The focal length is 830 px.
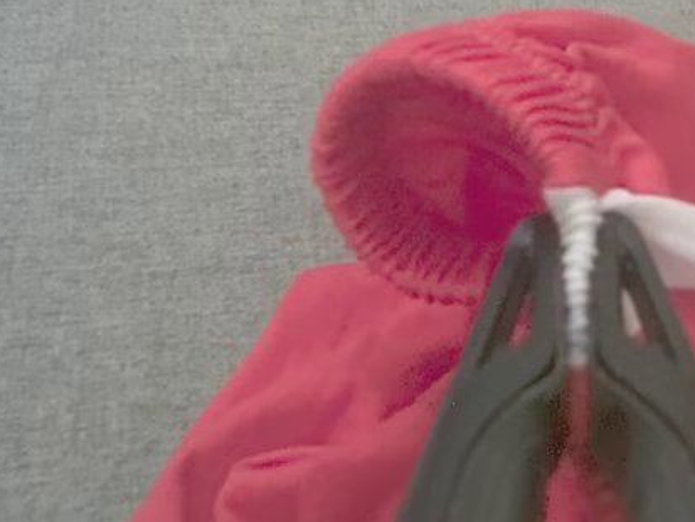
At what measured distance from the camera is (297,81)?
22.1 centimetres

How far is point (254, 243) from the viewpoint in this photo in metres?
0.193

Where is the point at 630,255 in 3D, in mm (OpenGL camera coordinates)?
(32, 0, -90)

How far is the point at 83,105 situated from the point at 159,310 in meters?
0.061

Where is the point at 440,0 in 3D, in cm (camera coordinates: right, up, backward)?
(2.7, 7.9, -24.6)

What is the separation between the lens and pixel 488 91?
10.4cm

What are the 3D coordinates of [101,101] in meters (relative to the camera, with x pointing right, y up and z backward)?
(-0.057, 0.039, -0.215)

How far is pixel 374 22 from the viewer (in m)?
0.237

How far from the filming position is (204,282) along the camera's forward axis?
188 millimetres

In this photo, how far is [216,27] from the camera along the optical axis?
233 millimetres

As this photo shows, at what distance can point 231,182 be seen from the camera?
0.203 meters

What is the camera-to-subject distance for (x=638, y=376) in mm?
75

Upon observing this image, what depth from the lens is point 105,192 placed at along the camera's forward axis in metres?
0.200
